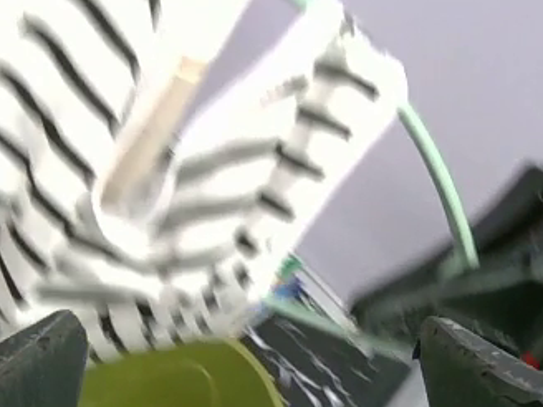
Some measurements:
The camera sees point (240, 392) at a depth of 49.8 cm.
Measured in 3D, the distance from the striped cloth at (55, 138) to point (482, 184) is 64.7 cm.
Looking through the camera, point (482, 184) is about 76.5 cm away.
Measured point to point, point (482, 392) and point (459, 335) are 2.2 cm apart.
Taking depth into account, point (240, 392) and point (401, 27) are 47.4 cm apart.
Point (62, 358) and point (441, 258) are 22.0 cm apart.
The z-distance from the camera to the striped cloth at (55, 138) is 19.9 cm.
